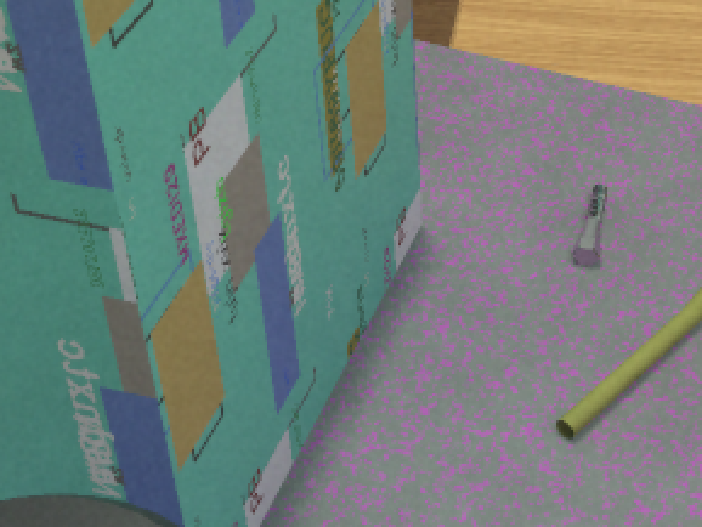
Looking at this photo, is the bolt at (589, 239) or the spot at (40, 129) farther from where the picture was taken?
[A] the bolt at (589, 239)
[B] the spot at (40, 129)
[A] the bolt at (589, 239)

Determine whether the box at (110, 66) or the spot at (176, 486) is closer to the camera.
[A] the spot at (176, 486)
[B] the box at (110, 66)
[B] the box at (110, 66)

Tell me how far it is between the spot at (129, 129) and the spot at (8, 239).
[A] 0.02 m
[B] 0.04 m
[B] 0.04 m

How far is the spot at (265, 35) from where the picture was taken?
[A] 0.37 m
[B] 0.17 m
[A] 0.37 m

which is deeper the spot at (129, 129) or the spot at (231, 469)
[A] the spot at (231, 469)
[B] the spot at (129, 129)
[A] the spot at (231, 469)

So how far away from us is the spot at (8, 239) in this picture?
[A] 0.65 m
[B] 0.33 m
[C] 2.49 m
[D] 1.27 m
[B] 0.33 m

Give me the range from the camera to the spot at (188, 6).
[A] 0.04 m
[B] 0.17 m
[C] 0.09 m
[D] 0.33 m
[D] 0.33 m

